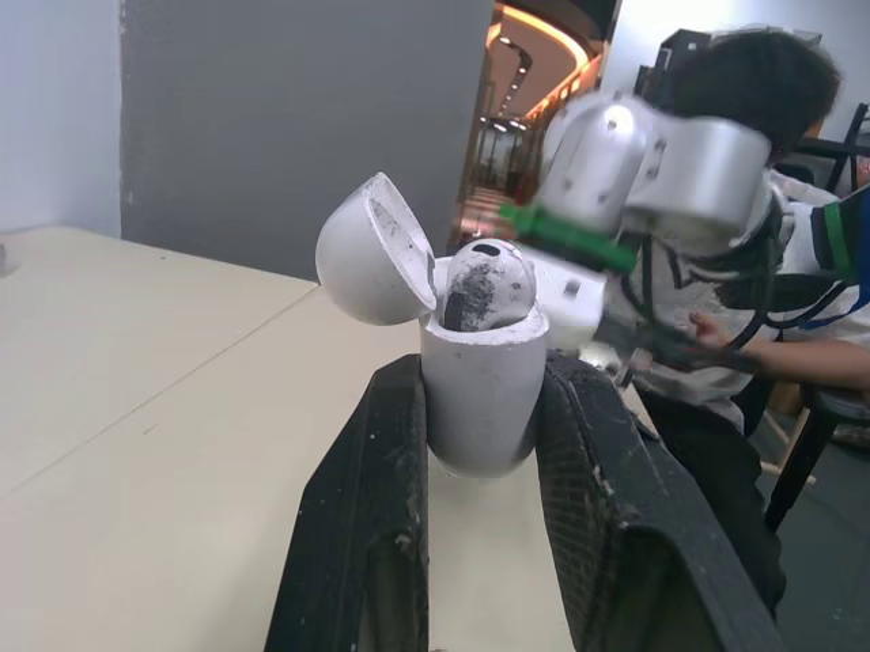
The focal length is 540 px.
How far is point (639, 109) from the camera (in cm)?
23.9
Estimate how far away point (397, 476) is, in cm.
6.3
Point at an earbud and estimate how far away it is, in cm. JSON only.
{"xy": [491, 281], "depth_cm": 8.0}
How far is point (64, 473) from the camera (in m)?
0.284
